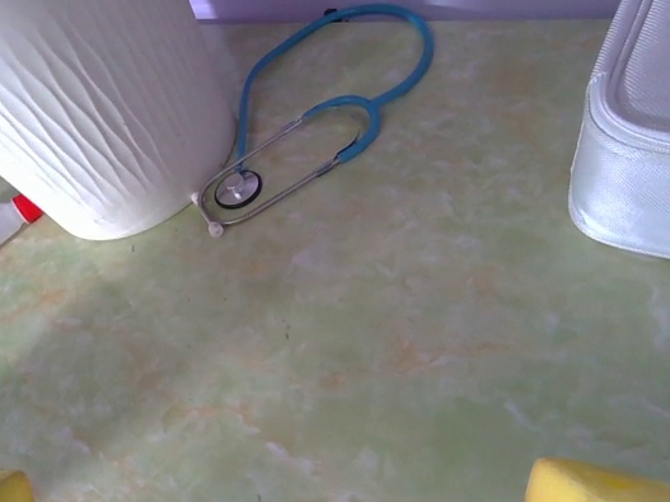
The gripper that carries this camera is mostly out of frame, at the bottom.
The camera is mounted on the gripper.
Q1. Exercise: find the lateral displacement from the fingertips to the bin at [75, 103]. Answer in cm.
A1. 14.6cm to the left

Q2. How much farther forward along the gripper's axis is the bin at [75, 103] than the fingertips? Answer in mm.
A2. 322mm

